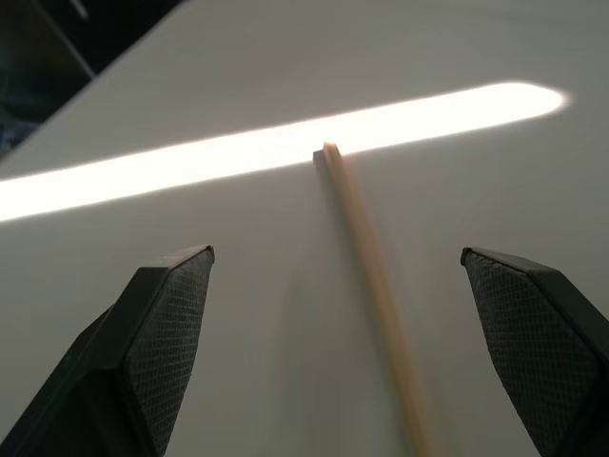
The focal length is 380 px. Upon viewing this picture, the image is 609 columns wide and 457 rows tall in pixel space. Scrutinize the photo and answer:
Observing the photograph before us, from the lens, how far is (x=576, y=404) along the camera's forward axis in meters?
0.061

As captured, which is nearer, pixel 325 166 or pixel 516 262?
pixel 516 262

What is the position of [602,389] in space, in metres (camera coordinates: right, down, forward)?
(0.046, 0.025, 0.057)

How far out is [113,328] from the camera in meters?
0.063

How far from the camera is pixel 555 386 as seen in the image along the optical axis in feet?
0.217

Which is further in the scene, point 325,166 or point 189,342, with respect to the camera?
point 325,166

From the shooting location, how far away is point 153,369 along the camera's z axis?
0.066 meters

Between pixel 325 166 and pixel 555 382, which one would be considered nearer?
pixel 555 382

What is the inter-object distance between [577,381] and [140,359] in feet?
0.237

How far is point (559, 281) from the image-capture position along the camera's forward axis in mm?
72

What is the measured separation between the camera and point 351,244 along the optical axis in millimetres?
163

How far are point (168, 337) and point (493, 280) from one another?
0.073 metres

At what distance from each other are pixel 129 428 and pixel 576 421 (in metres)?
0.074

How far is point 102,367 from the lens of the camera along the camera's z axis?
0.057m

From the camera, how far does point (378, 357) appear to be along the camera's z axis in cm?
13.2

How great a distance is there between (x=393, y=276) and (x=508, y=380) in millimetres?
71

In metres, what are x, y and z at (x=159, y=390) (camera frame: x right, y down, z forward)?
(-0.026, 0.029, 0.067)

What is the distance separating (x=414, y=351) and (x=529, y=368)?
0.194ft

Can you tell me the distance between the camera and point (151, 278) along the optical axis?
0.073 meters

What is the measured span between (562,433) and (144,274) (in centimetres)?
8.1

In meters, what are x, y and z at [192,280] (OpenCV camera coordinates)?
(-0.026, 0.012, 0.087)
